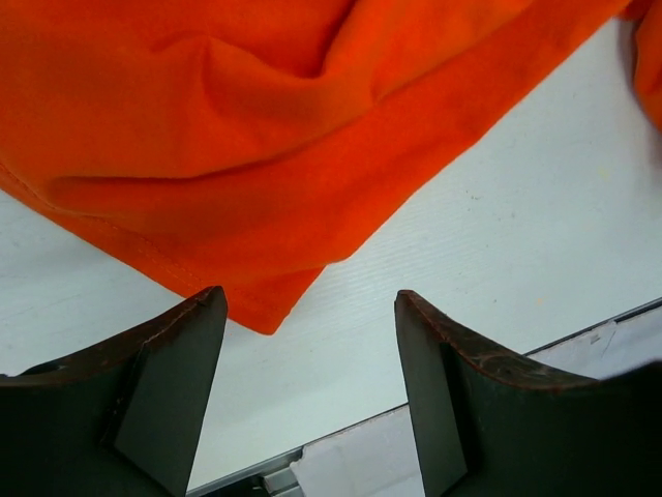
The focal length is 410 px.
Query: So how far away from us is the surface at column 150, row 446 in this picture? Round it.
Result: 9 cm
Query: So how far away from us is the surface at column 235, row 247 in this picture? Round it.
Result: 20 cm
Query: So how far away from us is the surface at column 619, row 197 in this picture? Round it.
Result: 27 cm
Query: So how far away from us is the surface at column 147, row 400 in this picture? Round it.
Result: 9 cm
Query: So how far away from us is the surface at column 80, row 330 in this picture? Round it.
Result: 20 cm
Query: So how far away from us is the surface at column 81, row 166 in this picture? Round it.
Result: 16 cm
